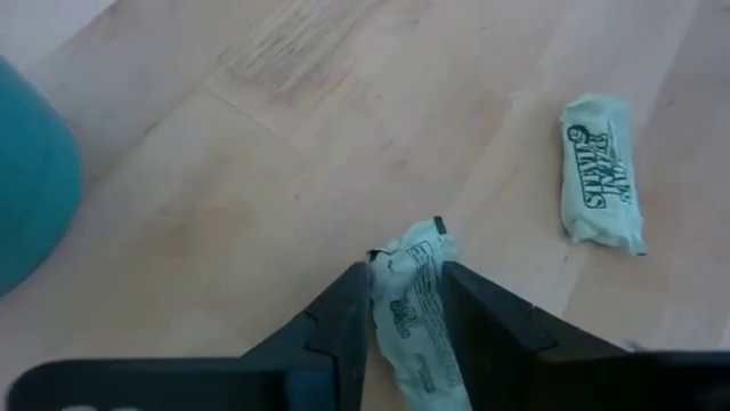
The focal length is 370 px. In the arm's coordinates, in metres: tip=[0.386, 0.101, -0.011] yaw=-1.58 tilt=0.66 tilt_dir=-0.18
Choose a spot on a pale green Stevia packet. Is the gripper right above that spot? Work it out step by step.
Pale green Stevia packet: at (410, 299)
Spot straight below the gripper: (402, 273)
Offset right in the image ≈ -0.001 m
Offset up in the image ≈ -0.008 m
Image right, in the arm's axes = (cos(yaw), sin(yaw)) = (cos(-1.58), sin(-1.58)) = (-0.009, -1.000)
Image up, in the arm's axes = (-sin(yaw), cos(yaw)) = (1.000, -0.009)
Move = offset right · image right + offset up · image up = -0.001 · (-0.009, -1.000) + (-0.008) · (1.000, -0.009) = (-0.008, 0.001) m
Target = tip + move = (0.386, 0.101) + (-0.008, 0.001) = (0.378, 0.102) m
Length of the move = √((-0.008)² + 0.001²) = 0.008 m
Lined up (within 0.02 m)? 0.008 < 0.02, so yes
